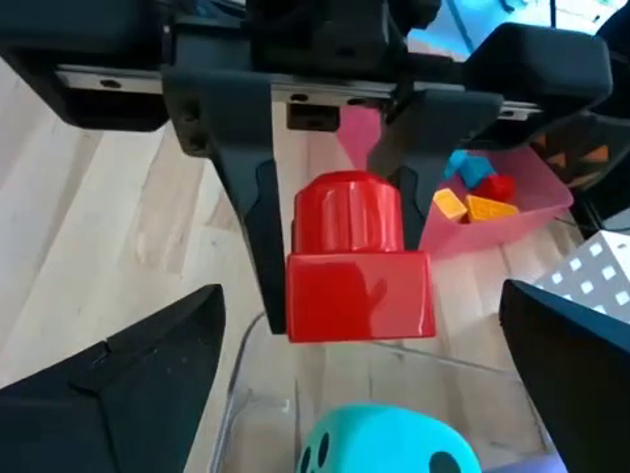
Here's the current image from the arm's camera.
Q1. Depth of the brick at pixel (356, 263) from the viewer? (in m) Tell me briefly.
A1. Looks like 0.092 m.

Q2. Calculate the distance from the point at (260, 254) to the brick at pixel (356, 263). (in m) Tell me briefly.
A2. Around 0.042 m.

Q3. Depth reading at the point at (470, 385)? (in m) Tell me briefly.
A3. Roughly 0.331 m from the viewpoint.

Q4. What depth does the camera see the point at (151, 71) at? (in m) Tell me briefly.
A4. About 0.130 m.

